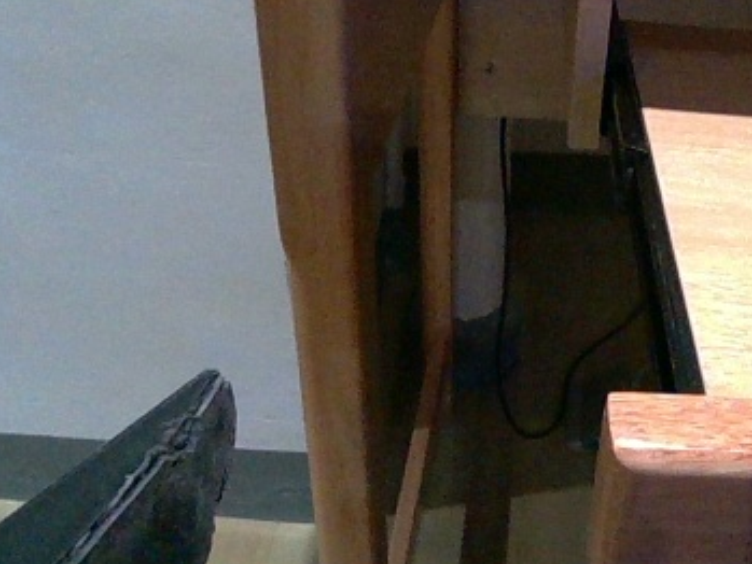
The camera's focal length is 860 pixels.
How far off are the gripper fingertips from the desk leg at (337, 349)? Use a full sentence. The distance from the fingertips to the desk leg at (337, 349) is 36.3 cm.
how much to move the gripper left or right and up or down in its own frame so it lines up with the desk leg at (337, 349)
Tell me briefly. Go 9.2 cm left and 21.0 cm down.
